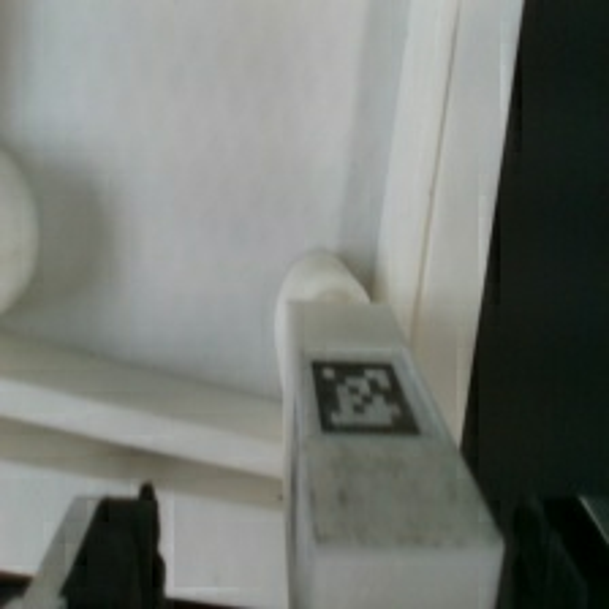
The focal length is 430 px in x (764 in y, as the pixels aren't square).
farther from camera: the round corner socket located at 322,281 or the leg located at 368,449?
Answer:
The round corner socket
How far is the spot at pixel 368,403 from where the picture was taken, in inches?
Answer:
3.6 in
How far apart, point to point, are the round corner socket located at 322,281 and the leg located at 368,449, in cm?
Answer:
5.8 cm
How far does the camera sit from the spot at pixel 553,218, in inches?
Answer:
6.9 in
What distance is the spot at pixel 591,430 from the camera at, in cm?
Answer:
18.8 cm
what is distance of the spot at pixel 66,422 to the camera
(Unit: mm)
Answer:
128 mm
